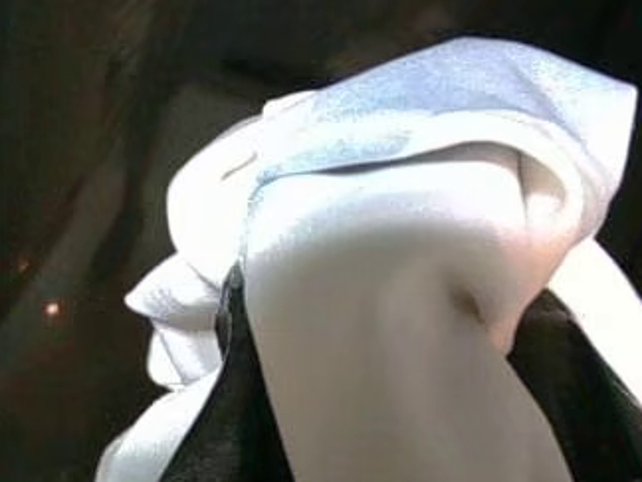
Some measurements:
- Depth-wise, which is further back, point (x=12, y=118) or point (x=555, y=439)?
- Point (x=12, y=118).
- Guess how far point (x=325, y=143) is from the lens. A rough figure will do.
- 71 millimeters.
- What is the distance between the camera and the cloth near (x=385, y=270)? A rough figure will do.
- 61 millimeters.
